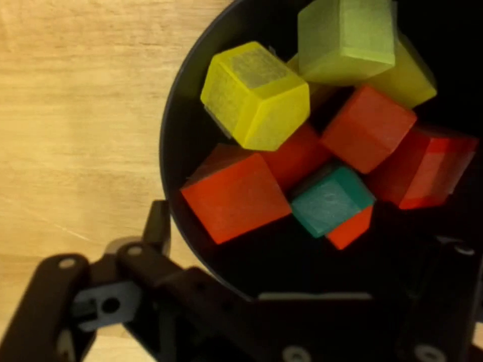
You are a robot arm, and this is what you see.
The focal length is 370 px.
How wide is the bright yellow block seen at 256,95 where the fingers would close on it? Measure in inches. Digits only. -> 2.0
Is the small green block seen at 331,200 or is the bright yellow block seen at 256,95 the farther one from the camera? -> small green block
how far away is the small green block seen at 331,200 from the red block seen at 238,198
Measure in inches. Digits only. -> 1.9
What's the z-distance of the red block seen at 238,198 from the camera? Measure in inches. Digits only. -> 7.4
